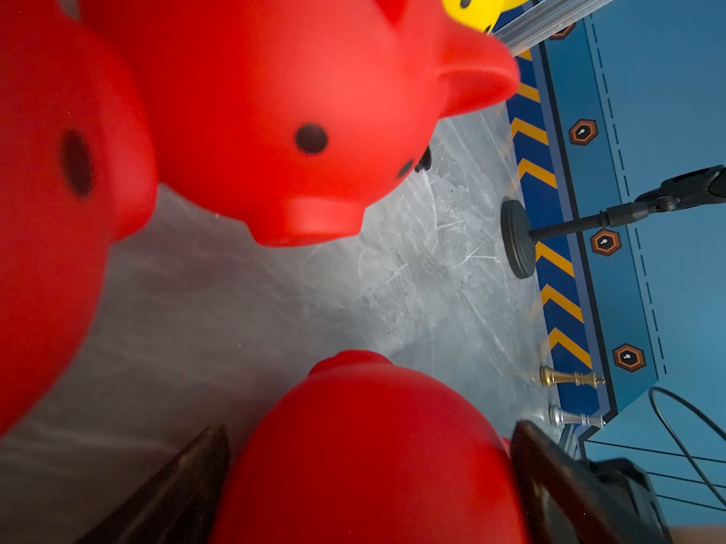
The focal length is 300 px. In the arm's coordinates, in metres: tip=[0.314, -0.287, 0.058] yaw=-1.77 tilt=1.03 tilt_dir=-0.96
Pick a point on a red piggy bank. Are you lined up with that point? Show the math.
Red piggy bank: pixel (300, 97)
Where the gripper would land if lowered vertically: (371, 439)
Error right in the image ≈ -0.045 m
Error up in the image ≈ 0.076 m
Image right, in the arm's axes = (cos(yaw), sin(yaw)) = (cos(-1.77), sin(-1.77)) = (-0.198, -0.980)
Image up, in the arm's axes = (-sin(yaw), cos(yaw)) = (0.980, -0.198)
Move = error right × image right + error up × image up = -0.045 × (-0.198, -0.980) + 0.076 × (0.980, -0.198) = (0.083, 0.029) m
Goal = tip + move = (0.314, -0.287) + (0.083, 0.029) = (0.397, -0.258) m
Distance to move = √(0.083² + 0.029²) = 0.088 m
Lined up (within 0.02 m)? 0.088 ≥ 0.02, so no
